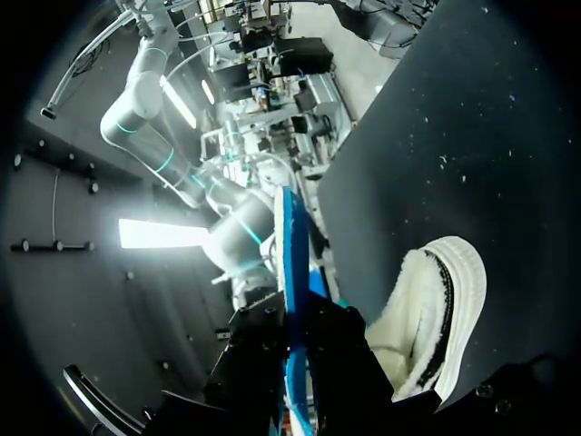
Estimate depth: the spot at (319, 285). In meters, please.
1.40

I need to know which is nearer the camera, the spot at (133, 264) or the spot at (270, 65).
spot at (270, 65)

The spot at (390, 316) — depth, in meters?
0.16

Please report the distance between the lens and the spot at (211, 290). In meters, please.
3.90

